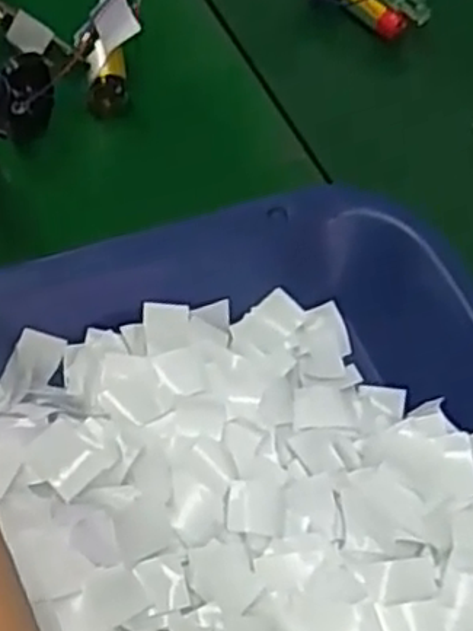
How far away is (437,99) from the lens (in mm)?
714

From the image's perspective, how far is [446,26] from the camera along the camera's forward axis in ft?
2.262

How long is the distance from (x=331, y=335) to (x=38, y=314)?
101 mm

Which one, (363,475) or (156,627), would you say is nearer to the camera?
(156,627)

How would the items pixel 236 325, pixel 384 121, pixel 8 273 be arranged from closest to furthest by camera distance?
1. pixel 8 273
2. pixel 236 325
3. pixel 384 121

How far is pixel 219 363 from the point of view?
0.284 meters

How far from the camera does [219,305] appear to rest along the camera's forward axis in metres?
0.298

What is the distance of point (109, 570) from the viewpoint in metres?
0.246

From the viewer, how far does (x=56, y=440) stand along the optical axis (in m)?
0.253

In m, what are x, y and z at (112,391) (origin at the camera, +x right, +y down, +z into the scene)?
(-0.038, 0.023, 0.272)

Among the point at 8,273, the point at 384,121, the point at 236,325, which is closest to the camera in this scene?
the point at 8,273

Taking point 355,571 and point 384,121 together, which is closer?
point 355,571

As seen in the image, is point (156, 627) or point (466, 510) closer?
point (156, 627)

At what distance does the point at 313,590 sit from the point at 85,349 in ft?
0.324

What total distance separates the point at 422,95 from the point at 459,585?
1.688ft

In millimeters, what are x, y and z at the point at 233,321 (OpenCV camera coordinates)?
(-2, 2, 305)

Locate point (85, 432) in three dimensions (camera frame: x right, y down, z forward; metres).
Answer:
(-0.044, 0.034, 0.257)

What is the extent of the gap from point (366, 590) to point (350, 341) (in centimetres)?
8.9

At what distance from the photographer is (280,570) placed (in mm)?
256

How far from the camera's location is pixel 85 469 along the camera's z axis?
0.833 ft

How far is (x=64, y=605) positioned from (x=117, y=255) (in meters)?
0.105

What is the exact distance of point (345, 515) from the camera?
26.8 cm

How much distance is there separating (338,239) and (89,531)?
0.130 meters
